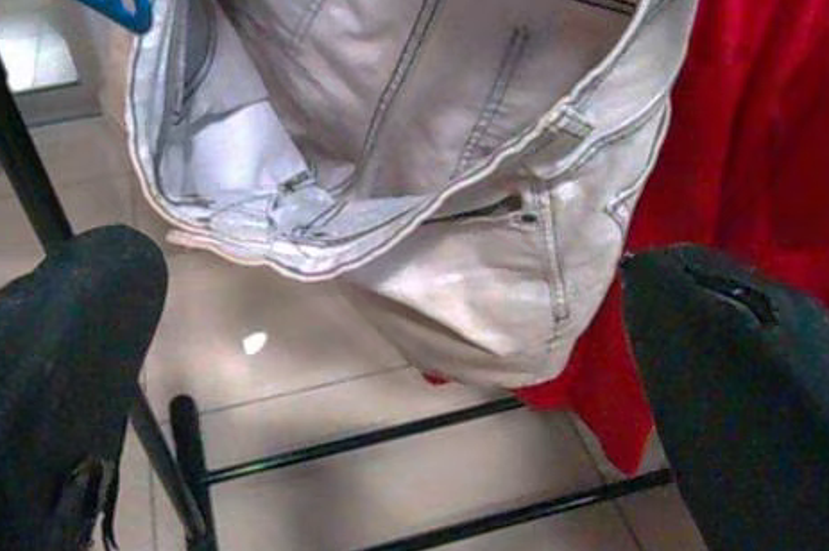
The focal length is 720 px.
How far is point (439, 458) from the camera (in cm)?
88.0
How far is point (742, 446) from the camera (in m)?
0.074
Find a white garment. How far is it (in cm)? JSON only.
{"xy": [410, 108], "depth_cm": 44.0}
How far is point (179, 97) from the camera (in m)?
0.405
